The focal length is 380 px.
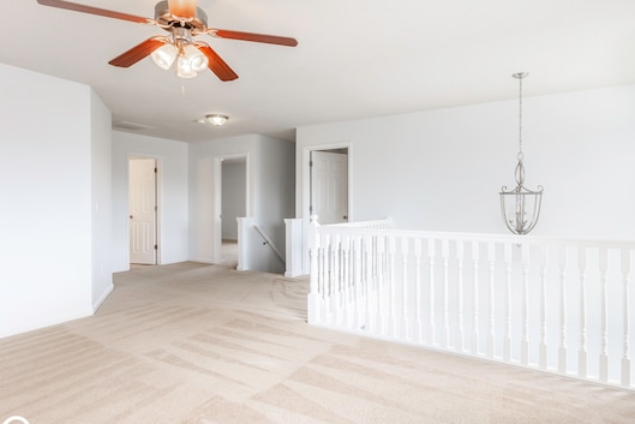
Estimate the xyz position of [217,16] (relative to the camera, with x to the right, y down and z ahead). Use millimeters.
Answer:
(-625, -1223, 2412)

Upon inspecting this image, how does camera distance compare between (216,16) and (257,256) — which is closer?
(216,16)

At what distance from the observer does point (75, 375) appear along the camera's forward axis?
2409mm

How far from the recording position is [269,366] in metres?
2.54

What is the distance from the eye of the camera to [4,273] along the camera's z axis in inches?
126

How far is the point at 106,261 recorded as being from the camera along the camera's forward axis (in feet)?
15.4

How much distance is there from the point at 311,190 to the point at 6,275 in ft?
12.9

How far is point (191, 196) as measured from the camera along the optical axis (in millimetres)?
7271

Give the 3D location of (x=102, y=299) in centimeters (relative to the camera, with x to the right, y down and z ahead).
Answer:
(-249, 102, 432)

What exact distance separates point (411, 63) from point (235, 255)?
6.16 meters

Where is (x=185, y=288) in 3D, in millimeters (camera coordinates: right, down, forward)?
(-1727, 1010, 4889)

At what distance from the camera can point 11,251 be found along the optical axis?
326 centimetres

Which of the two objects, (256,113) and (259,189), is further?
(259,189)

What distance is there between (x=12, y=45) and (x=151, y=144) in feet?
12.8

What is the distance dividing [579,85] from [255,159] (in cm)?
459

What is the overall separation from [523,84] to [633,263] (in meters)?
2.30

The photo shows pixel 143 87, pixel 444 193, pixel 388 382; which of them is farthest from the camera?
pixel 444 193

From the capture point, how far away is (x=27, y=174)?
3370mm

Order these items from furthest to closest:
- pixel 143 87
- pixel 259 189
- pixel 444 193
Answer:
pixel 259 189
pixel 444 193
pixel 143 87

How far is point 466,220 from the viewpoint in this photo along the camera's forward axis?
460cm

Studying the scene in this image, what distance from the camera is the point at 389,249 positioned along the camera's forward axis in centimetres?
326

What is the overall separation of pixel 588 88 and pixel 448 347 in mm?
3085

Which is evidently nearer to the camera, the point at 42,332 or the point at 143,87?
the point at 42,332
